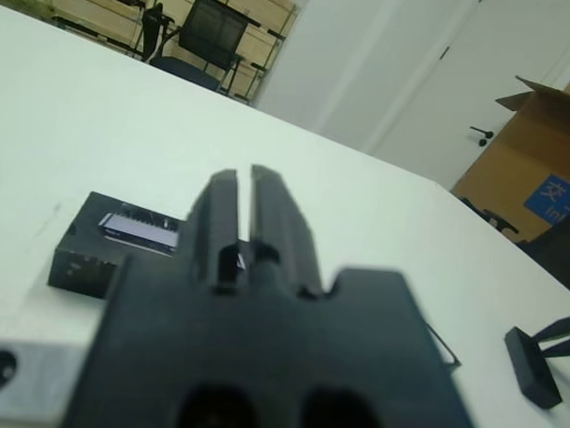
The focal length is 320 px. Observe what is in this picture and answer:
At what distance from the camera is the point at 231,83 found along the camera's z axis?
2.628 m

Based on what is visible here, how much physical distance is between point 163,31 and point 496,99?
7.243 ft

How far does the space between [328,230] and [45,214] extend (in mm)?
265

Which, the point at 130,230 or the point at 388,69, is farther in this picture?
the point at 388,69

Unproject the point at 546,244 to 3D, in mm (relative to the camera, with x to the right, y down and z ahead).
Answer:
(1082, 126, 1499)

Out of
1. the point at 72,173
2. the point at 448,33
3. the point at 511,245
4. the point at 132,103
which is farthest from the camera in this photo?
the point at 448,33

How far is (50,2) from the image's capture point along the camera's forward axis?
70.07 inches

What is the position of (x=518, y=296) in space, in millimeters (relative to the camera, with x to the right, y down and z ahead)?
(321, 114, 497)

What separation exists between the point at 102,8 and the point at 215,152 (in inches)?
96.06

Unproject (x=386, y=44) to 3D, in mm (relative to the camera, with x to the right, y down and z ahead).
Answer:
(825, -1388, 2736)

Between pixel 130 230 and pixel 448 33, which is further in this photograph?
pixel 448 33

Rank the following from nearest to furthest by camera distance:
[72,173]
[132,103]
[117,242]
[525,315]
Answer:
1. [117,242]
2. [72,173]
3. [132,103]
4. [525,315]

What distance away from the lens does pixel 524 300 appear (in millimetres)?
496

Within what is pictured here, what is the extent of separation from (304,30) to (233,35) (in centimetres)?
60.2

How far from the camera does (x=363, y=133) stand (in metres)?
3.121

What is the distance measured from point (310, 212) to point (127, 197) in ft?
0.680

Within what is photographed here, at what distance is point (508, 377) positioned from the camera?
0.302 meters

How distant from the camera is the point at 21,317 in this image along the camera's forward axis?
12.9cm

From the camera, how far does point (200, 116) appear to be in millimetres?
470

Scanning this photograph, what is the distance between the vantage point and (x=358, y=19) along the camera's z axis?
2580 millimetres

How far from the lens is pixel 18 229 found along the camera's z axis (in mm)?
160

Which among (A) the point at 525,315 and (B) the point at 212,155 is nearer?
(B) the point at 212,155

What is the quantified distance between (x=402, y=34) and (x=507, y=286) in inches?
108.99
